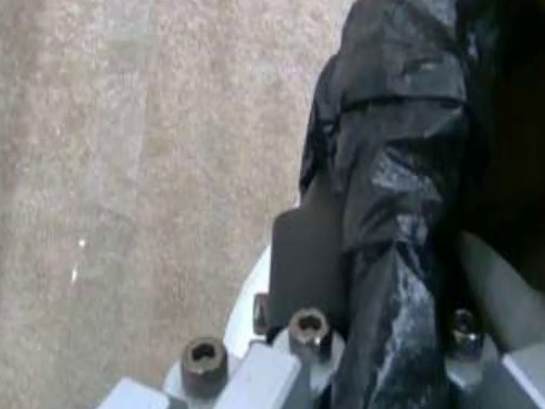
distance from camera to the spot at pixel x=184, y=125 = 21.8 inches.
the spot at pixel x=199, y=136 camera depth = 21.8 inches.
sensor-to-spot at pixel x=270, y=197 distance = 21.5 inches.
